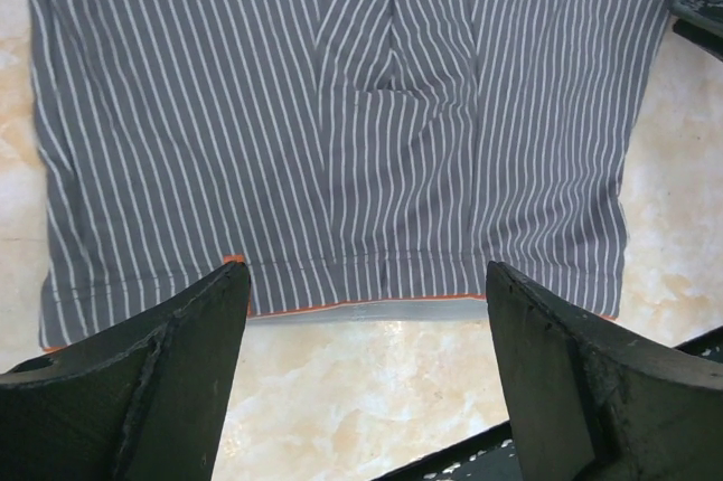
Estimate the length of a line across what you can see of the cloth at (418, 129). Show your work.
True size: about 34.6 cm
Endpoints: (39, 145), (635, 120)
Apparent size = sqrt((635 - 39)^2 + (145 - 120)^2) = 597 px
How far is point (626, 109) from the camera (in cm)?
32.4
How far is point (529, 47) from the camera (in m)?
0.297
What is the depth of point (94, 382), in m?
0.067
